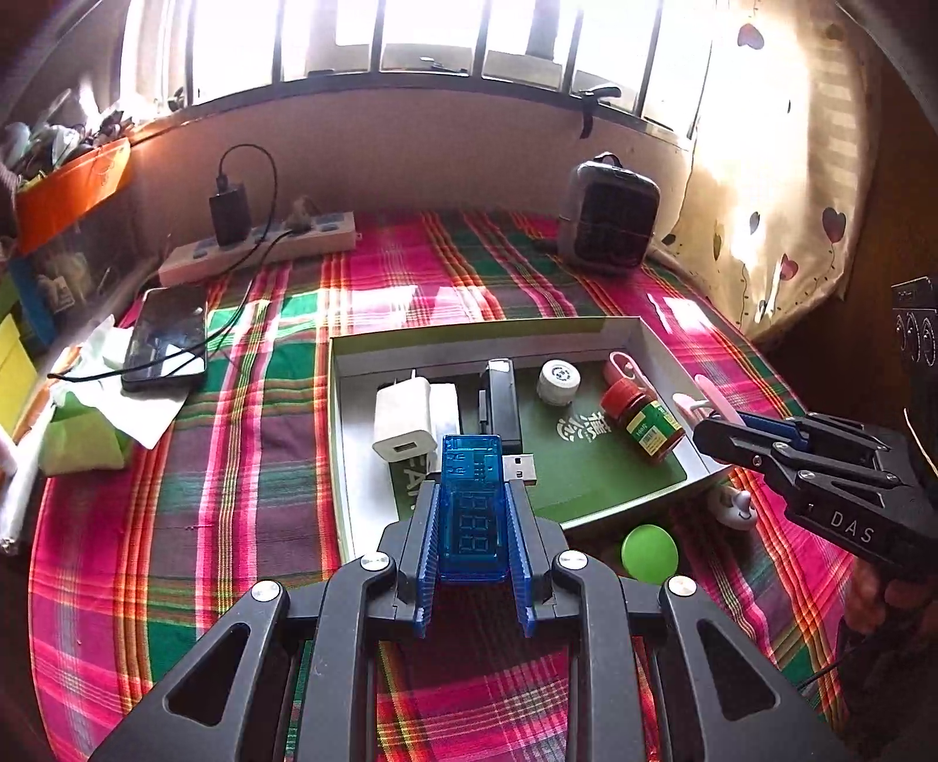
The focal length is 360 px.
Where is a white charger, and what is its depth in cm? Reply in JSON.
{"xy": [402, 405], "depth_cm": 19.6}
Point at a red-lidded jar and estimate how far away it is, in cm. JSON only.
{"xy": [643, 416], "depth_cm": 20.6}
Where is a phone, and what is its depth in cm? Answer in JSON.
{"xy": [170, 323], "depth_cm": 23.4}
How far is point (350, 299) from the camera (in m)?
0.304
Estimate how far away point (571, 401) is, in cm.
24.6
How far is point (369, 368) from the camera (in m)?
0.237
